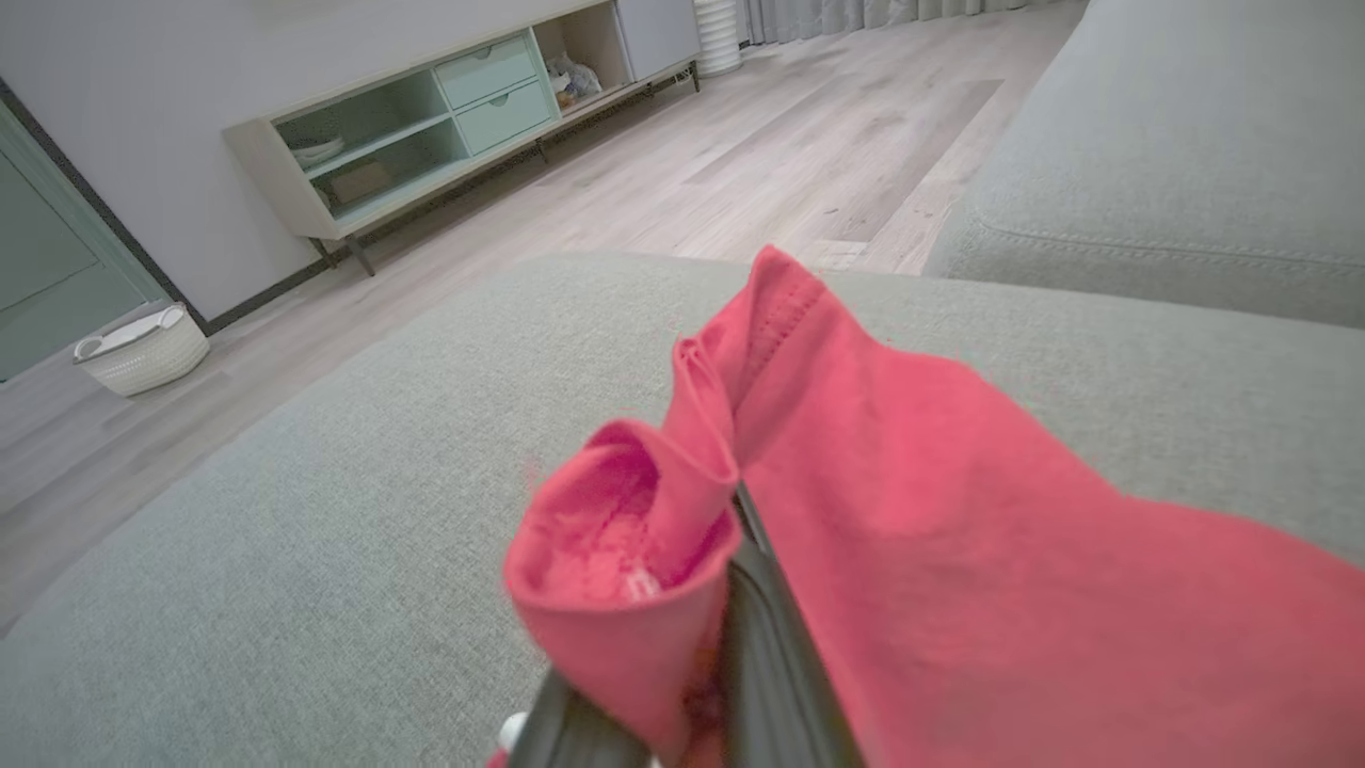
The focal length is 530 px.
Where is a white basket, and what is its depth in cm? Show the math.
Position in the image: (144, 346)
Edge pixels: (130, 322), (155, 386)
Apparent span = √((155 - 130)² + (386 - 322)²) = 69 px
Physical span ≈ 20.7 cm
Distance = focal length × physical span / apparent span = 530 × 20.7 / 69 = 159.0 cm
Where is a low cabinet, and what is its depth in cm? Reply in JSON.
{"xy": [447, 118], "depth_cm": 176.5}
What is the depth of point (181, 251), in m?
1.586
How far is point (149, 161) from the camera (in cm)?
146.3
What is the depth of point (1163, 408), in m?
0.175
